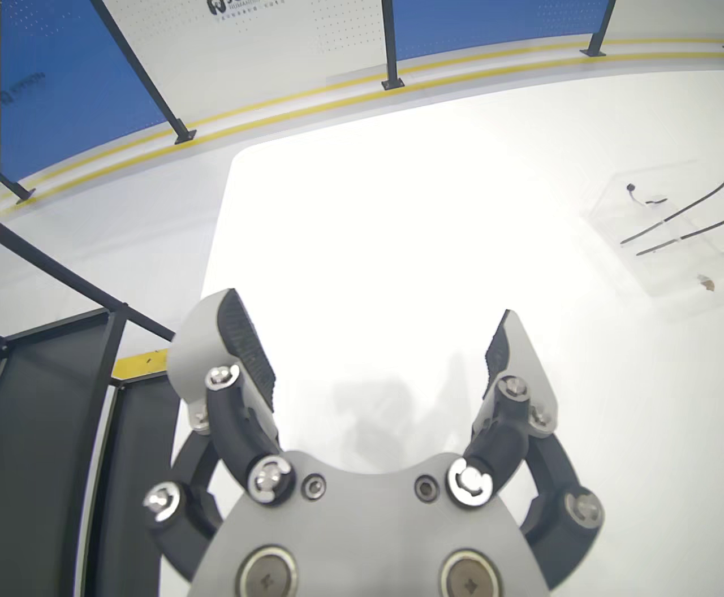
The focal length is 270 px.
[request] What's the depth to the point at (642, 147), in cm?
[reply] roughly 26.9 centimeters
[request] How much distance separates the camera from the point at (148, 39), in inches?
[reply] roughly 52.1 inches
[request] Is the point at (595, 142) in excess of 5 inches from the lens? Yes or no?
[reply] yes
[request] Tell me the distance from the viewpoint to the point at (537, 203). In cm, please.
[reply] roughly 24.7 centimeters
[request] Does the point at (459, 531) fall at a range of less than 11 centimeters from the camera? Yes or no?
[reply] yes
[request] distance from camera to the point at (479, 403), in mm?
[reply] roughly 168 millimeters
